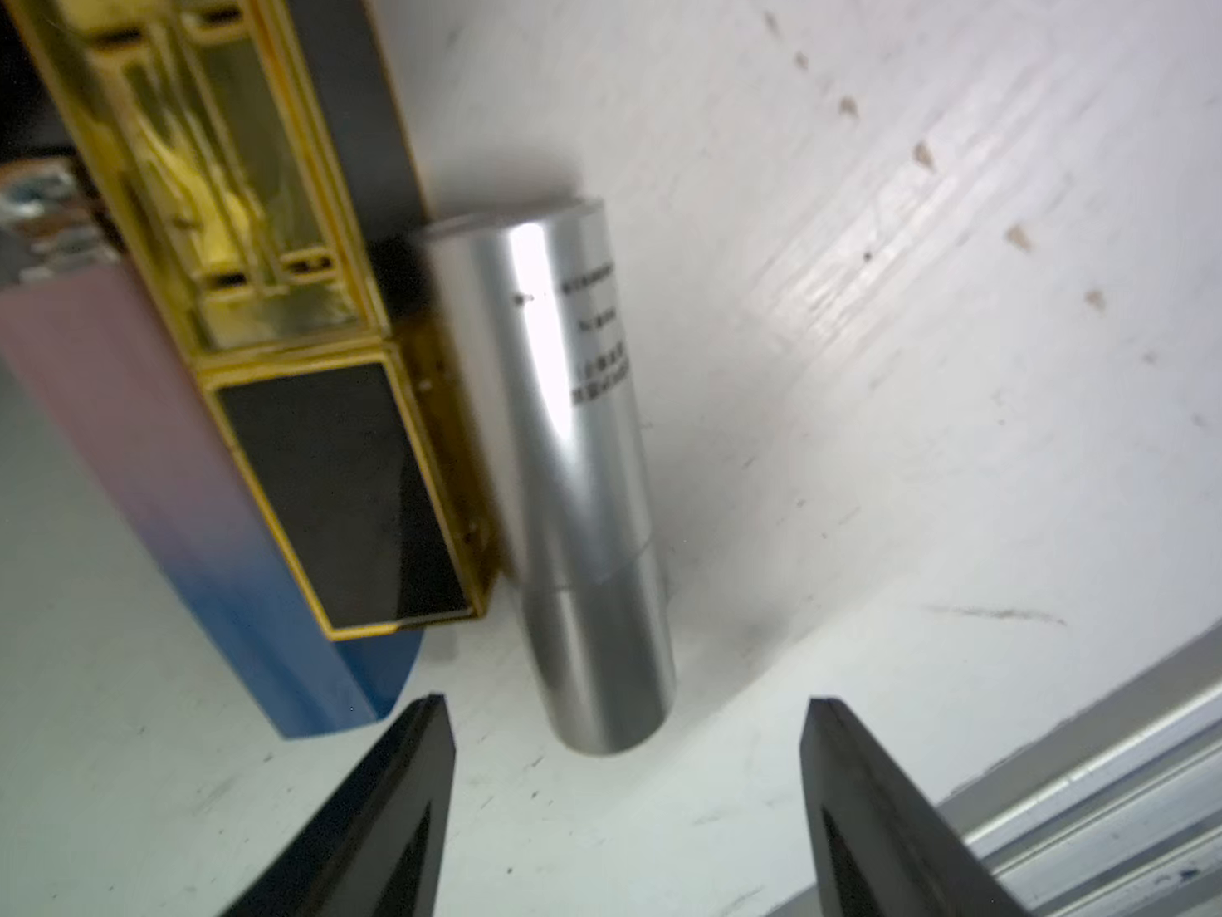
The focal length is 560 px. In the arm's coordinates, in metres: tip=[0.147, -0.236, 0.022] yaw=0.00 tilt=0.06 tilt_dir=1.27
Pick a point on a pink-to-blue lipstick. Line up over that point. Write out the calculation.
Pink-to-blue lipstick: pixel (185, 507)
Going straight down, the gripper lands at: (644, 655)
Offset right in the image ~ -0.057 m
Offset up in the image ~ 0.047 m
Image right, in the arm's axes = (cos(yaw), sin(yaw)) = (cos(0.00), sin(0.00)) = (1.000, 0.000)
Image up, in the arm's axes = (-sin(yaw), cos(yaw)) = (0.000, 1.000)
Move = offset right * image right + offset up * image up = -0.057 * (1.000, 0.000) + 0.047 * (0.000, 1.000) = (-0.057, 0.047) m
Goal = tip + move = (0.147, -0.236) + (-0.057, 0.047) = (0.090, -0.189) m
Distance to move = sqrt((-0.057)**2 + 0.047**2) = 0.074 m
Lined up before the move (within 0.02 m)? 0.074 >= 0.02, so no
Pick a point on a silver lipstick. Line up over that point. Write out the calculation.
Silver lipstick: pixel (574, 483)
Going straight down, the gripper lands at: (644, 655)
Offset right in the image ~ -0.008 m
Offset up in the image ~ 0.050 m
Image right, in the arm's axes = (cos(yaw), sin(yaw)) = (cos(0.00), sin(0.00)) = (1.000, 0.000)
Image up, in the arm's axes = (-sin(yaw), cos(yaw)) = (0.000, 1.000)
Move = offset right * image right + offset up * image up = -0.008 * (1.000, 0.000) + 0.050 * (0.000, 1.000) = (-0.008, 0.050) m
Goal = tip + move = (0.147, -0.236) + (-0.008, 0.050) = (0.139, -0.186) m
Distance to move = sqrt((-0.008)**2 + 0.050**2) = 0.051 m
Lined up before the move (within 0.02 m)? 0.051 >= 0.02, so no
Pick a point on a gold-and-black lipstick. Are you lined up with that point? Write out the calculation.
Gold-and-black lipstick: pixel (271, 311)
Going straight down, the gripper lands at: (644, 655)
Offset right in the image ~ -0.039 m
Offset up in the image ~ 0.070 m
Image right, in the arm's axes = (cos(yaw), sin(yaw)) = (cos(0.00), sin(0.00)) = (1.000, 0.000)
Image up, in the arm's axes = (-sin(yaw), cos(yaw)) = (0.000, 1.000)
Move = offset right * image right + offset up * image up = -0.039 * (1.000, 0.000) + 0.070 * (0.000, 1.000) = (-0.039, 0.070) m
Goal = tip + move = (0.147, -0.236) + (-0.039, 0.070) = (0.108, -0.166) m
Distance to move = sqrt((-0.039)**2 + 0.070**2) = 0.080 m
Lined up (within 0.02 m)? 0.080 >= 0.02, so no
